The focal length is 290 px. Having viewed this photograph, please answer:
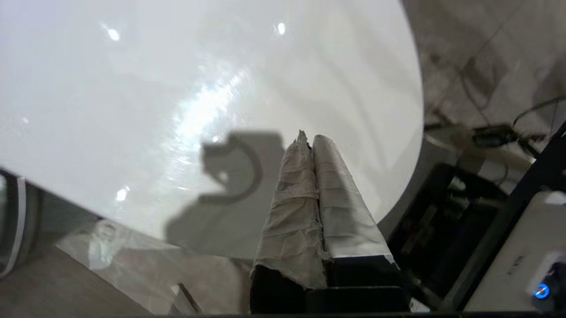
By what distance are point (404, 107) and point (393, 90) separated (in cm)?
2.1

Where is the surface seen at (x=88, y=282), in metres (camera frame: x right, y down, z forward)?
(-0.438, 0.266, 0.645)

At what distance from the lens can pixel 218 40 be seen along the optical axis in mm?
248

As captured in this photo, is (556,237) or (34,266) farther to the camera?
(34,266)

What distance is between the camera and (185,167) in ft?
0.836

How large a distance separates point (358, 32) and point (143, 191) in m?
0.251

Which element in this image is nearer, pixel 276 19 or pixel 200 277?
pixel 276 19

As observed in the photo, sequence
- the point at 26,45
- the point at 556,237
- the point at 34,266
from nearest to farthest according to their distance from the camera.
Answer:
the point at 26,45
the point at 556,237
the point at 34,266

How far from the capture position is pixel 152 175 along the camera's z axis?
25.0cm

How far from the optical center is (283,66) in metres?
0.263

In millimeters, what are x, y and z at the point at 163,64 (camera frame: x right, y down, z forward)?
(-100, -84, 242)

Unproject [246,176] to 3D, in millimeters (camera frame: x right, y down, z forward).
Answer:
(-33, 11, 267)

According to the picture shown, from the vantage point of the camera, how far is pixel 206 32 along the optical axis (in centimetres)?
24.6

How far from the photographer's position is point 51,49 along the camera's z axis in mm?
227

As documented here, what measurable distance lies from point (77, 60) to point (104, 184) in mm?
103

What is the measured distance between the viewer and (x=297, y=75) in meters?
0.267

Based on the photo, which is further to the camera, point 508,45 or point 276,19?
point 508,45

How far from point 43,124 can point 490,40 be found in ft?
3.437

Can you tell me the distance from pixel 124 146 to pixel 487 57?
3.234 feet

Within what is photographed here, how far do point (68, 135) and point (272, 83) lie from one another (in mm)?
177

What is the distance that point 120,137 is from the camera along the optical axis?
24.2 cm

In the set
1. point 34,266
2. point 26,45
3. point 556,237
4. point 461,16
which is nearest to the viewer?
point 26,45

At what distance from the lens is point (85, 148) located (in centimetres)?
23.8
